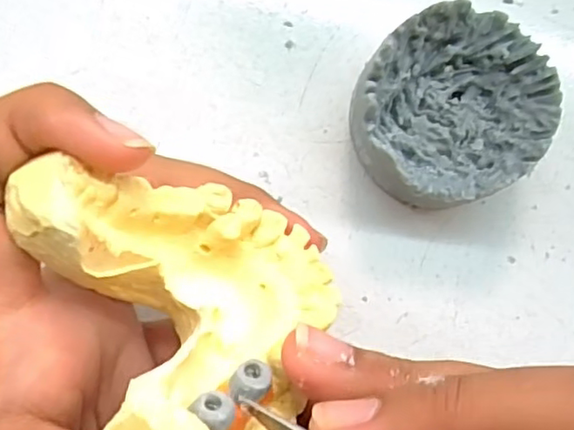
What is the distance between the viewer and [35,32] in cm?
17.6

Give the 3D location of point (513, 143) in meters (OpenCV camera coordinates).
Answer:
(0.062, -0.020, 0.163)

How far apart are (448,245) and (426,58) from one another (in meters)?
0.055

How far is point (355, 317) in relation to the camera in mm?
178

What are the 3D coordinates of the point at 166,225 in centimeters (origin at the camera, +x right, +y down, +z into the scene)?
(-2.4, 0.2, 12.5)

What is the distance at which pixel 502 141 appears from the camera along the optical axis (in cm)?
16.5

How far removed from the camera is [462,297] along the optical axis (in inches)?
7.07

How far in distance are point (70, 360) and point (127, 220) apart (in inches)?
1.16

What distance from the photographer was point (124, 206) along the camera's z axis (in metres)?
0.116

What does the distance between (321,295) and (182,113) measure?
0.249ft

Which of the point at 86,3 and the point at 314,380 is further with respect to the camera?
the point at 86,3

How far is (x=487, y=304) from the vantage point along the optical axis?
0.180m

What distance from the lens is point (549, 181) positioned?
0.594 feet

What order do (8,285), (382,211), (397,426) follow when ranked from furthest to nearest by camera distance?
(382,211)
(8,285)
(397,426)

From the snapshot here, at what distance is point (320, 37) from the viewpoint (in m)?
0.179

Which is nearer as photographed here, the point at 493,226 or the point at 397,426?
the point at 397,426

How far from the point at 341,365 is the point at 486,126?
0.094 meters

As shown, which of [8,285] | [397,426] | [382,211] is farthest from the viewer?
[382,211]

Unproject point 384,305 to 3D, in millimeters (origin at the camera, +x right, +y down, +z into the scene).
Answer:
(29, 27, 178)

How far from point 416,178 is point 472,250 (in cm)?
3.0

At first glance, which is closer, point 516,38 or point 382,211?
point 516,38

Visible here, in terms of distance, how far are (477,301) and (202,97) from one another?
10.1 cm

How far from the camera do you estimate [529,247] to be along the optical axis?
7.12 inches
